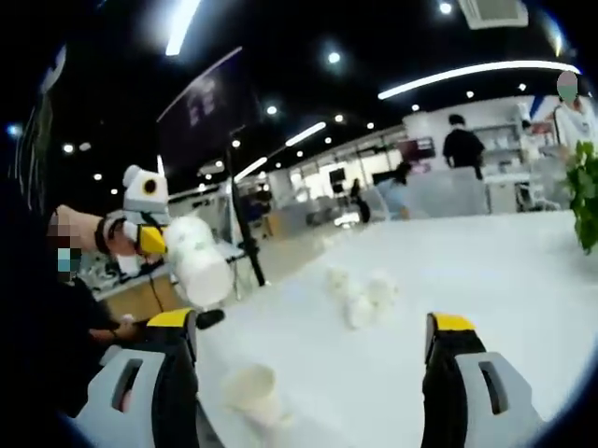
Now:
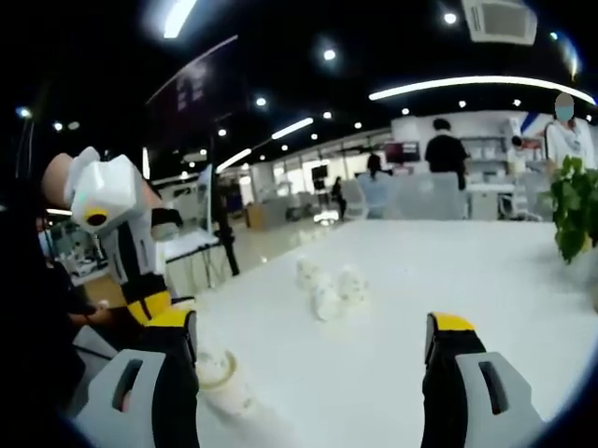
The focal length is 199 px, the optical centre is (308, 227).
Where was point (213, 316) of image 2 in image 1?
[243, 328]
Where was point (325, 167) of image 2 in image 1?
[342, 170]
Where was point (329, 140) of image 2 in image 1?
[343, 143]
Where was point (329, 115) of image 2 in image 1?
[340, 118]
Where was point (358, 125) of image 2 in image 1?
[370, 125]
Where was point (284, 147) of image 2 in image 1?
[299, 153]
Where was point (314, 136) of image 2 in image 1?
[328, 140]
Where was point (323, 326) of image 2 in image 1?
[356, 334]
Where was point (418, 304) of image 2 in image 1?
[447, 306]
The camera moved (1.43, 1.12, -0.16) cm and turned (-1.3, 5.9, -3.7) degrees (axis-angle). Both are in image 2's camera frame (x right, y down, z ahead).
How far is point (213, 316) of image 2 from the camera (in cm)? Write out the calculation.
Same point in image 1: (243, 328)
Lens distortion: too large to triangulate
Depth ≈ 42.0 cm
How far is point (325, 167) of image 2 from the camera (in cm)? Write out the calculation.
Same point in image 1: (342, 170)
Lens distortion: small
Without the rotation = (342, 170) rotated by (1.3, -5.9, 3.7) degrees = (325, 168)
Parallax in y = 168 - 167 = 1 px, too small to triangulate
Depth ≈ 469.4 cm
